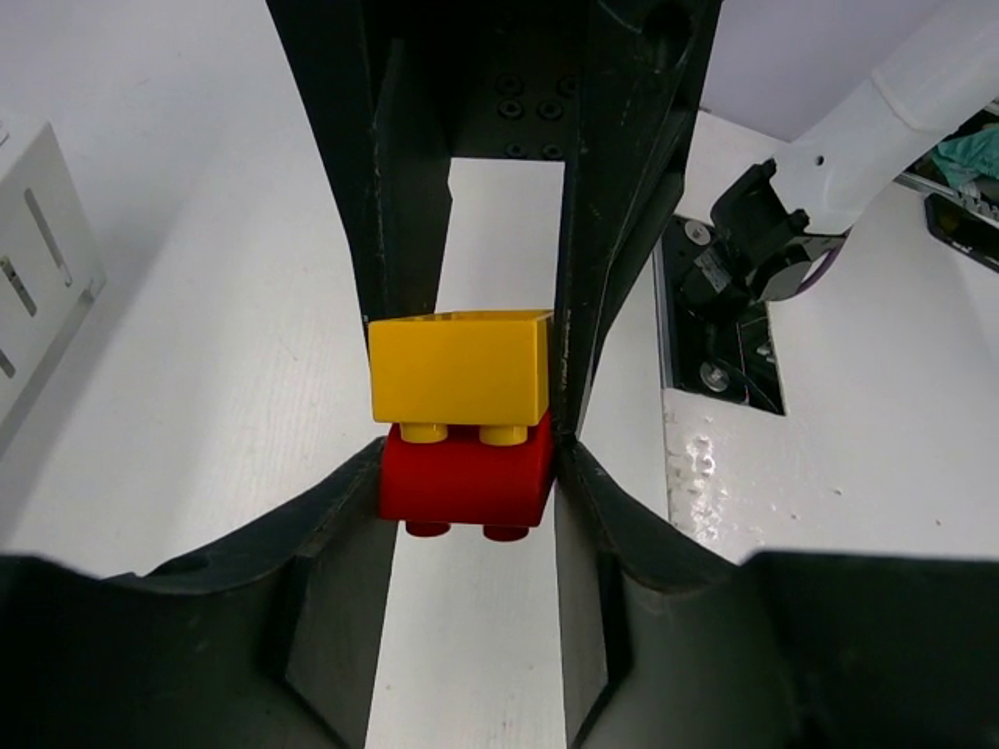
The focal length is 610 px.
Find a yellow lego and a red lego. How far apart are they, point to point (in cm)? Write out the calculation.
Yellow lego: at (448, 367), depth ~ 11.0 cm
Red lego: at (459, 479), depth ~ 11.4 cm
Difference in the image plane ~ 2.1 cm
Depth difference = 11.4 - 11.0 = 0.4 cm
Distance = sqrt(difference in the image plane**2 + depth difference**2) = sqrt(2.1**2 + 0.4**2) = 2.1 cm
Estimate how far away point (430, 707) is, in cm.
34.9
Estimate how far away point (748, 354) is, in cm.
56.3
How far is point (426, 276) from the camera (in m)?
0.146
